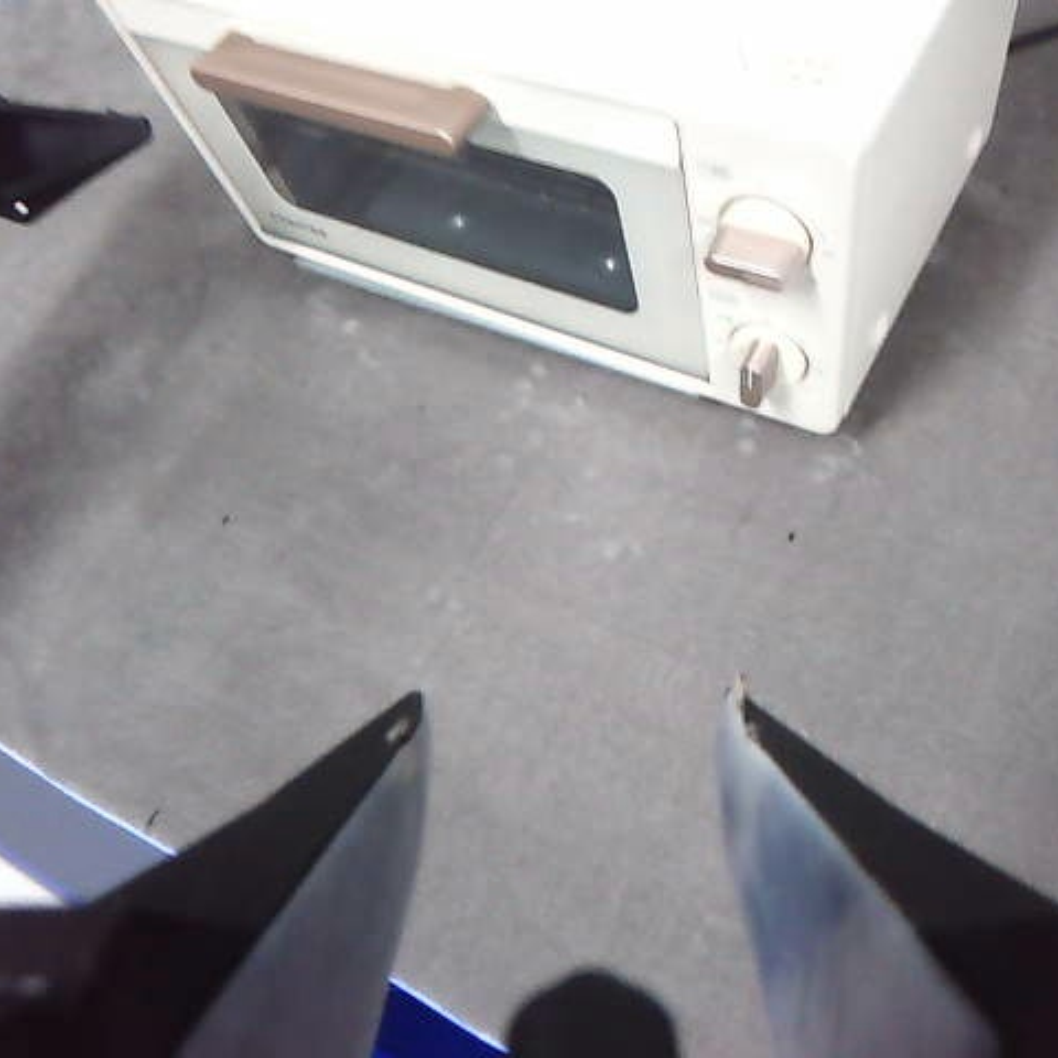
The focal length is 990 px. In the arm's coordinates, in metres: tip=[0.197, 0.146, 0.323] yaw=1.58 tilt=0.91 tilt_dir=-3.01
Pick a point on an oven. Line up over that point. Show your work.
Oven: at (580, 155)
Where the gripper would land: (681, 985)
Gap right in the picture ≈ -0.018 m
Gap up in the picture ≈ 0.273 m
Picture right, in the arm's axes = (cos(yaw), sin(yaw)) = (cos(1.58), sin(1.58)) = (-0.009, 1.000)
Picture up, in the arm's axes = (-sin(yaw), cos(yaw)) = (-1.000, -0.009)
Move = gap right × picture right + gap up × picture up = -0.018 × (-0.009, 1.000) + 0.273 × (-1.000, -0.009) = (-0.273, -0.020) m
Goal = tip + move = (0.197, 0.146) + (-0.273, -0.020) = (-0.076, 0.126) m
Distance to move = √((-0.273)² + (-0.020)²) = 0.274 m
Lined up before moving (within 0.02 m)? 0.274 ≥ 0.02, so no
